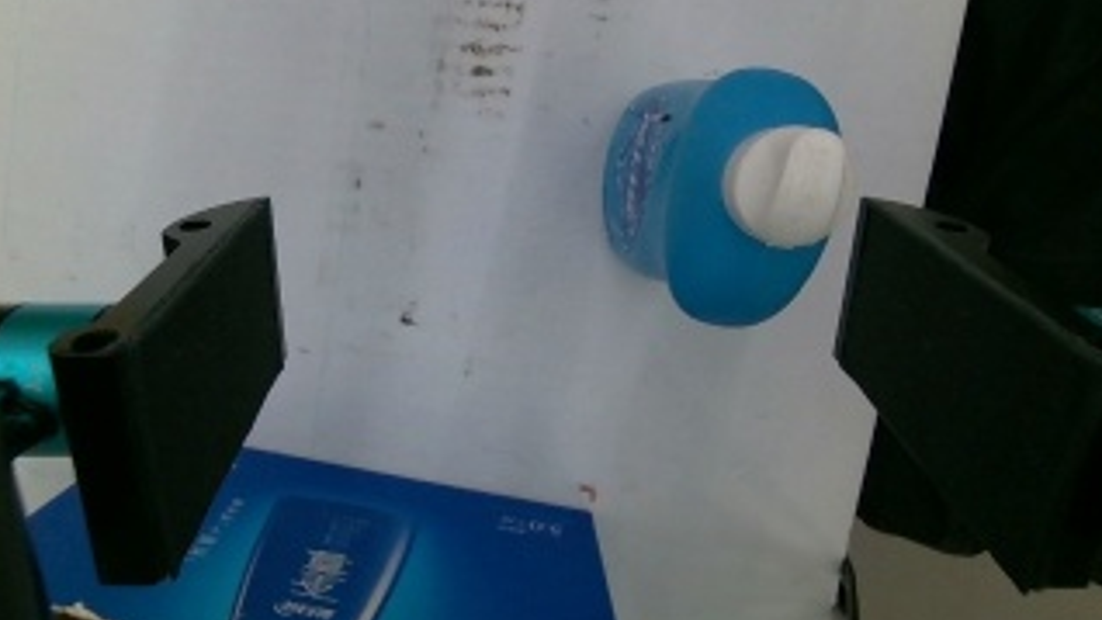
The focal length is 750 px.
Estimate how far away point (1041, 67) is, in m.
0.40
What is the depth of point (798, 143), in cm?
19.3
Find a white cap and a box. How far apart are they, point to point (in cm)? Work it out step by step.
White cap: at (788, 178), depth ≈ 19.5 cm
Box: at (341, 552), depth ≈ 32.0 cm
Gap in the image plane ≈ 20.8 cm
Depth gap = 32.0 - 19.5 = 12.5 cm
Distance = √(gap in the image plane² + depth gap²) = √(20.8² + 12.5²) = 24.3 cm
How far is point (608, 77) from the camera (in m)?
0.39
